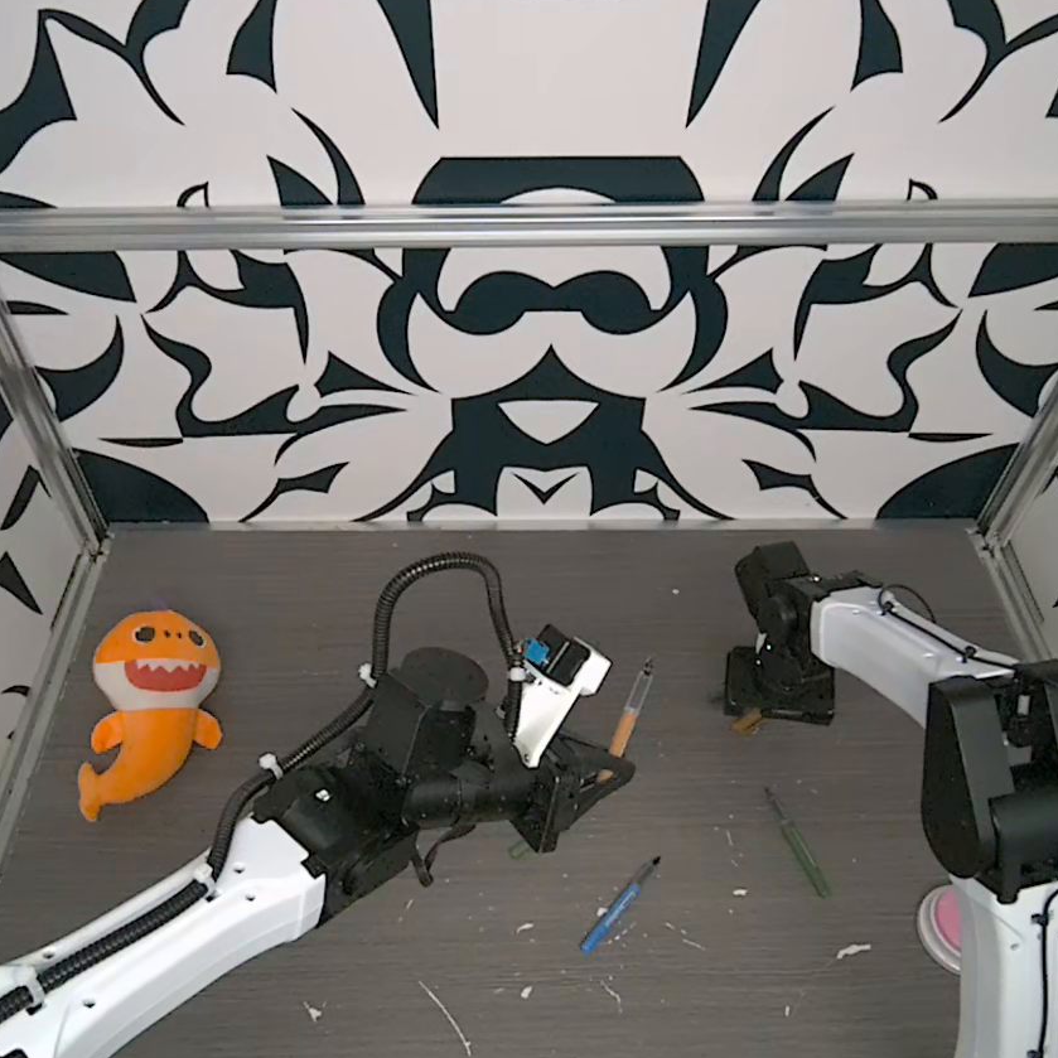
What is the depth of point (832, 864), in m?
0.944
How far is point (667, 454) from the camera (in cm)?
122.3
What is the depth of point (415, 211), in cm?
96.3
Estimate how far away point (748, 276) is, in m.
1.033
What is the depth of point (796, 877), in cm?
93.6
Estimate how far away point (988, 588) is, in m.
1.233
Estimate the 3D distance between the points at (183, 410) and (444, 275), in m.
0.366
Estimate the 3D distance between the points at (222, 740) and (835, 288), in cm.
83.2
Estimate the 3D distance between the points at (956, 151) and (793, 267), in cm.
17.8
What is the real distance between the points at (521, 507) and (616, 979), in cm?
62.9
